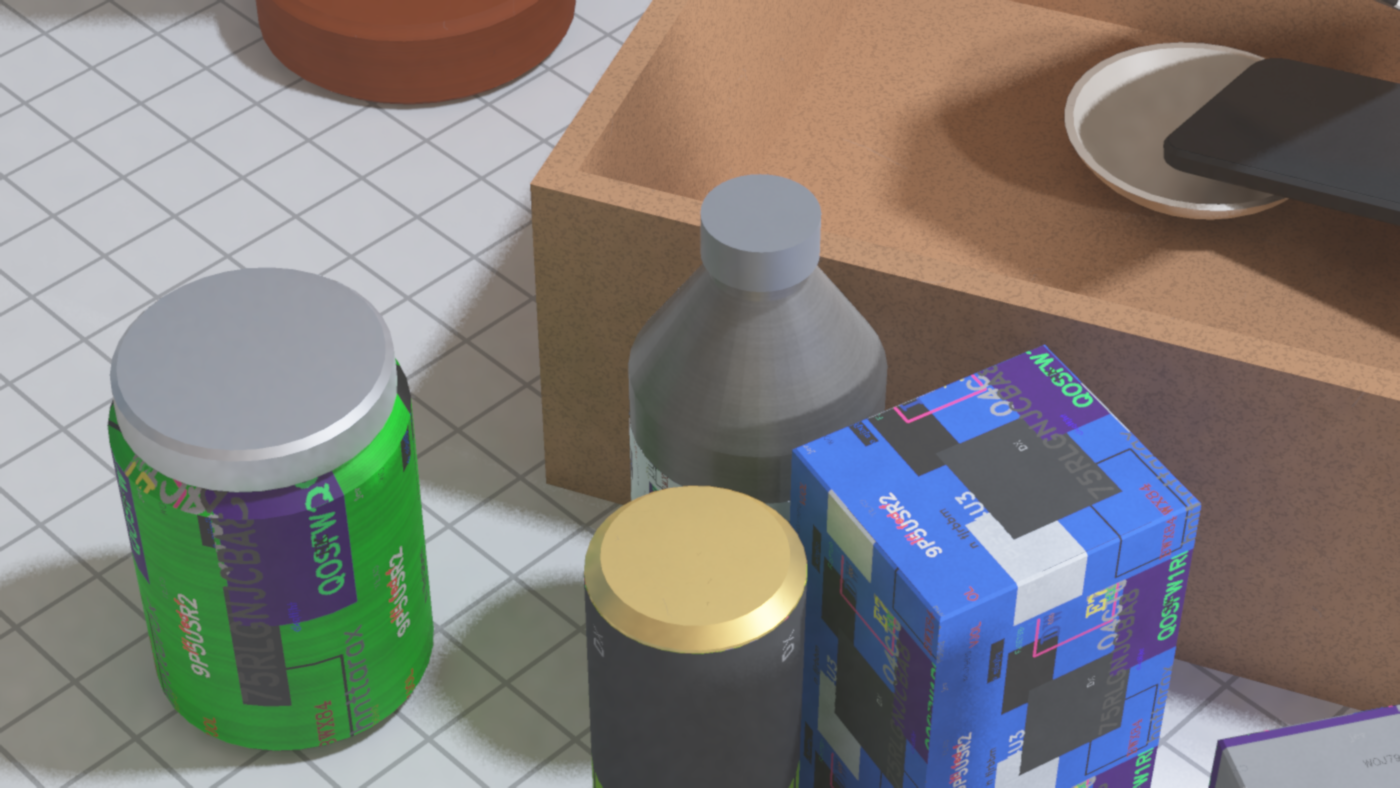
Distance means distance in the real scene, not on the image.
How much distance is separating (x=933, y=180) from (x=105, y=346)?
0.29 m

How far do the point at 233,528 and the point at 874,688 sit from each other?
170 mm

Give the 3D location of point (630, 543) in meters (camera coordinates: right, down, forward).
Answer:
(-0.017, 0.036, 0.668)

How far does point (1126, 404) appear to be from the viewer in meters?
0.76

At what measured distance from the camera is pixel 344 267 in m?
0.94

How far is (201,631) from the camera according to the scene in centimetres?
75.7

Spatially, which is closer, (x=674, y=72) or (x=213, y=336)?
(x=213, y=336)

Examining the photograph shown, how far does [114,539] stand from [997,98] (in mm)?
355

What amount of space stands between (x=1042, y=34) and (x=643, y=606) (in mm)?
441

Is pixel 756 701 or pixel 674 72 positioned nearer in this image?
pixel 756 701

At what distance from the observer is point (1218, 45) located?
40.38 inches

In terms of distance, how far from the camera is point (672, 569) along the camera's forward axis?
0.66 metres

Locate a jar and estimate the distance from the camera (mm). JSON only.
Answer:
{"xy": [273, 506], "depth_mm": 722}

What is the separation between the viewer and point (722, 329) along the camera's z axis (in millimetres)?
705

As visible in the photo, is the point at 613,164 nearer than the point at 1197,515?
No

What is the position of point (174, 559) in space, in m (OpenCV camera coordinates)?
(-0.138, 0.044, 0.740)

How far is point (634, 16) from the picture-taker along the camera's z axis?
1044 millimetres

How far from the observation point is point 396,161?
98.3 centimetres
